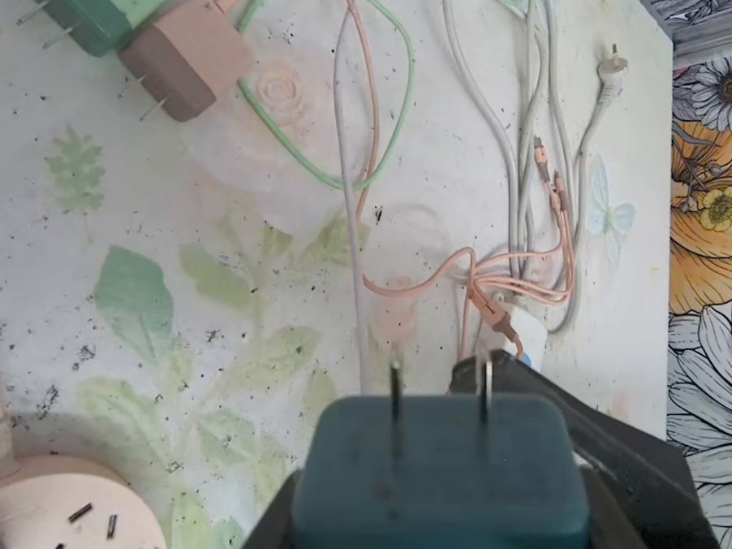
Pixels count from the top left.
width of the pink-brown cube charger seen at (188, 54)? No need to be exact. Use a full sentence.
To fit around the pink-brown cube charger seen at (188, 54), the fingers should spread 5 cm.
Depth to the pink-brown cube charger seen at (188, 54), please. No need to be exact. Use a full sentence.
In this image, the depth of the pink-brown cube charger seen at (188, 54) is roughly 26 cm.
